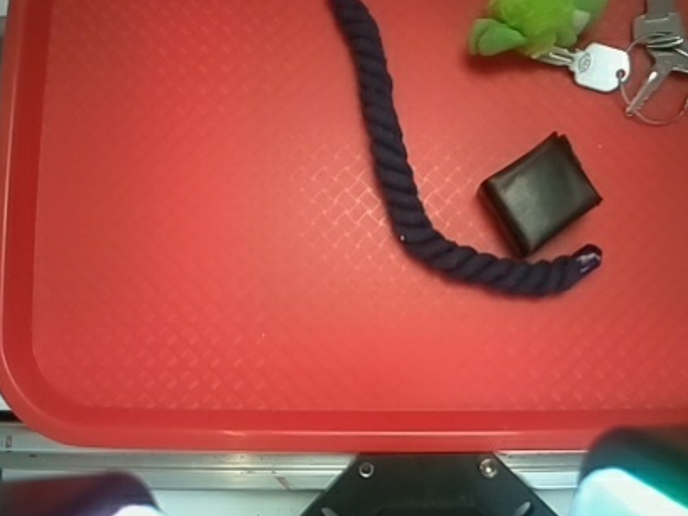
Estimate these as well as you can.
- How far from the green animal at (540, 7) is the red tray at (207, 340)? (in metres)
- About 0.235 metres.
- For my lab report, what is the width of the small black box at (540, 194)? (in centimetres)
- 4.9 centimetres wide.
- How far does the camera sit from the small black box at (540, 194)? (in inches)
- About 10.7 inches.
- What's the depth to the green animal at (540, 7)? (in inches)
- Close to 10.3 inches.
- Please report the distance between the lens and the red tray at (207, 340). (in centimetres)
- Somewhere near 28.7 centimetres.
